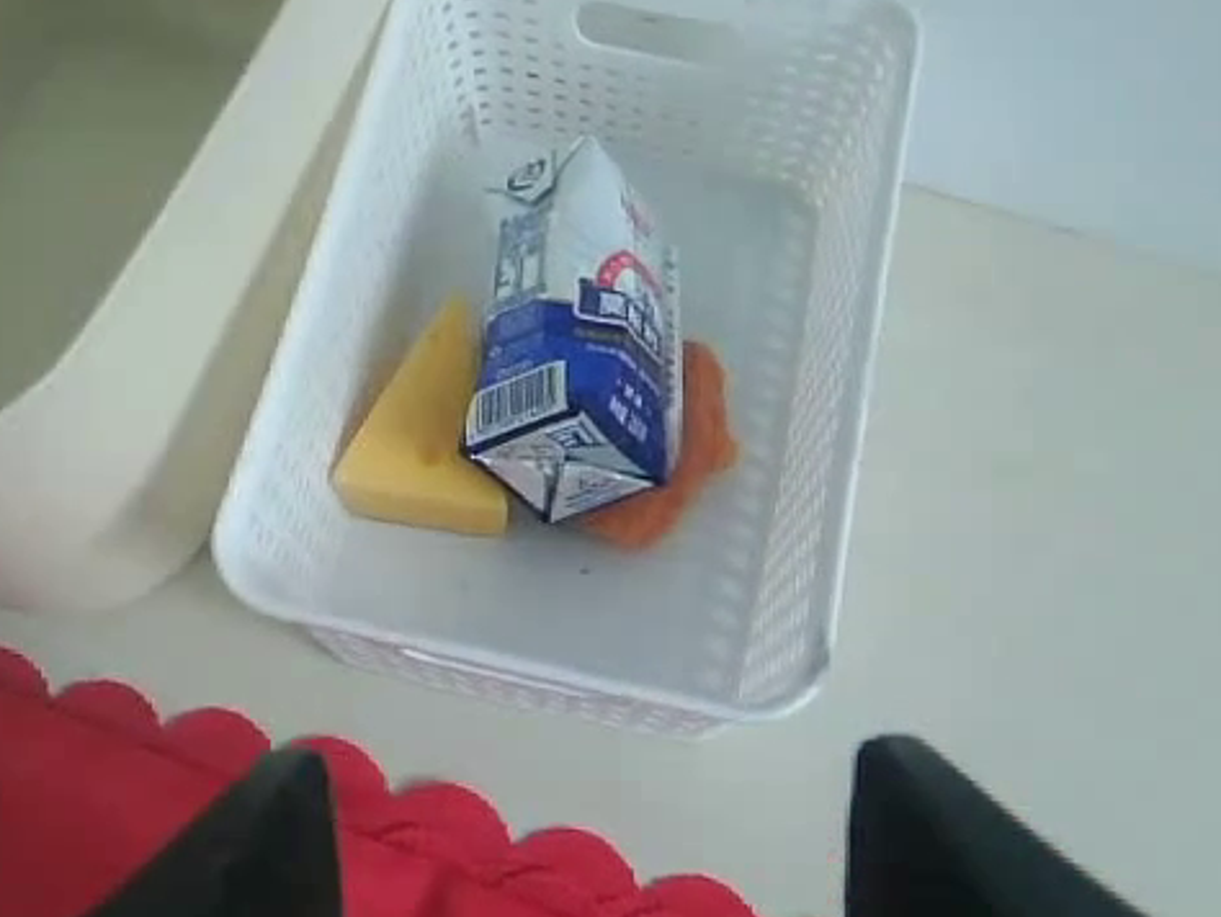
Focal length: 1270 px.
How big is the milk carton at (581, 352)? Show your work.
Real size ≈ 11.3 cm
Opposite edges: (562, 521), (605, 147)
Size in the image = sqrt((605 - 562)^2 + (521 - 147)^2) = 376 px
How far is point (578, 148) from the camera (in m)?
0.381
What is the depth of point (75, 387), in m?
0.267
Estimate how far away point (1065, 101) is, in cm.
38.6
